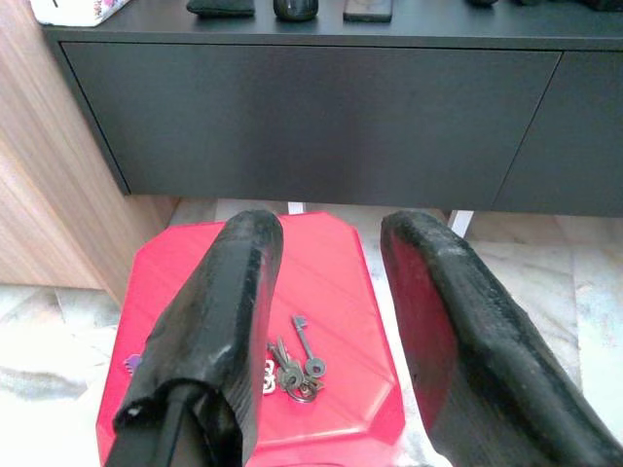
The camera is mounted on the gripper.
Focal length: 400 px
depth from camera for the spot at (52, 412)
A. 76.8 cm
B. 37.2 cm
A. 76.8 cm
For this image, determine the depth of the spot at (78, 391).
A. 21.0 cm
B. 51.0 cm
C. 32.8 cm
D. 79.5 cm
D. 79.5 cm
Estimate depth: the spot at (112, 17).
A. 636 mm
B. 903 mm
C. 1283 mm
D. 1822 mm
A. 636 mm
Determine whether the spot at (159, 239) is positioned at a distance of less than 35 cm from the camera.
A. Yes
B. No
B. No
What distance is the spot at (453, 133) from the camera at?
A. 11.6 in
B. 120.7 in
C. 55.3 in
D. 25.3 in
D. 25.3 in
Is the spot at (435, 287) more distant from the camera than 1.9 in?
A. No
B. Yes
B. Yes
